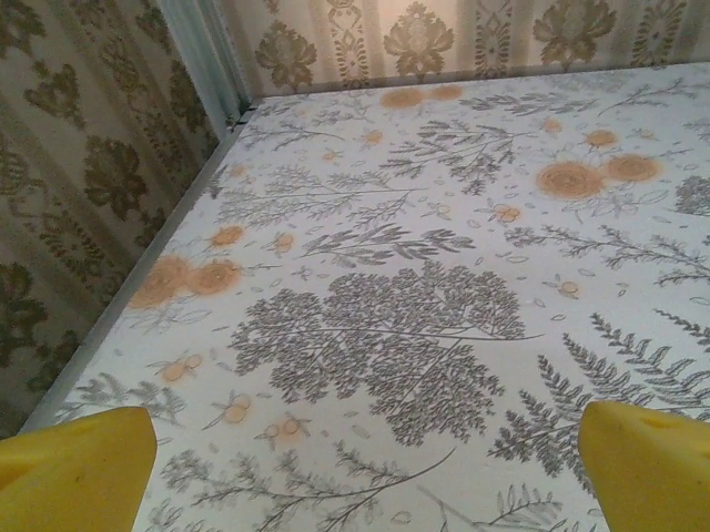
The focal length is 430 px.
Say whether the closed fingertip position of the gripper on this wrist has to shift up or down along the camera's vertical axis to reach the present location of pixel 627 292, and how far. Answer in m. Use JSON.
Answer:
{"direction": "up", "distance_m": 0.021}

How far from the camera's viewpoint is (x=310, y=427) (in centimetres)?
20.1

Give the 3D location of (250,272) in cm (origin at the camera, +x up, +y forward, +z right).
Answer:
(-0.3, 27.8, -7.0)

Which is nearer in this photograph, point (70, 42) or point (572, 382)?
point (572, 382)

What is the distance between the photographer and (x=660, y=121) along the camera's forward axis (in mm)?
311

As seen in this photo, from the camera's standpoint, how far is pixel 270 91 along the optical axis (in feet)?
1.611

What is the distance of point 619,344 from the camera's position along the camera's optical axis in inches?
7.93

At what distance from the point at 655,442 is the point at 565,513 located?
11.2cm

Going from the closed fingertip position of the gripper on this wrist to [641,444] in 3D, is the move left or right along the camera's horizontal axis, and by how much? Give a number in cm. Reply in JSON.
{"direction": "right", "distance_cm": 4.7}

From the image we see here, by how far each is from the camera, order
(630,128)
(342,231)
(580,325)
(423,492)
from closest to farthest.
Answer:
(423,492) < (580,325) < (342,231) < (630,128)

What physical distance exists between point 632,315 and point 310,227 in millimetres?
197

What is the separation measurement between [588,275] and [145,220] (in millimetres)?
360

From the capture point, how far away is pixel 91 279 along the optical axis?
1.109ft

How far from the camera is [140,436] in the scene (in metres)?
0.089

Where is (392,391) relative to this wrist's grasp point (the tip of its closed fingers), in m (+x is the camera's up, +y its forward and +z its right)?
(-0.025, 0.112, 0.014)

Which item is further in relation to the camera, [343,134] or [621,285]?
[343,134]

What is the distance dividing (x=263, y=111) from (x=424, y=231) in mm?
248

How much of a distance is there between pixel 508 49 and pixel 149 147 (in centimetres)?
35.3

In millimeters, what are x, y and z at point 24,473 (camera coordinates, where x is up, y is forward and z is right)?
(-31, 65, -51)

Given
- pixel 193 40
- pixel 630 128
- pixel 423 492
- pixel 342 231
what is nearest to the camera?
pixel 423 492

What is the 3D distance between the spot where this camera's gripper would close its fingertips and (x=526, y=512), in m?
0.110

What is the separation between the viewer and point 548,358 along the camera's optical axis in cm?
20.3

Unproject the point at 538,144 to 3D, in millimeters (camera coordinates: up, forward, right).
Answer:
(91, 318, 133)

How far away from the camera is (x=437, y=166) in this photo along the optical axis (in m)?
0.321

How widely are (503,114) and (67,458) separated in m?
0.364

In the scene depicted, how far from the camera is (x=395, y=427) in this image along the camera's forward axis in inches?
7.62

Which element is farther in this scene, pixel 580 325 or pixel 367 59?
pixel 367 59
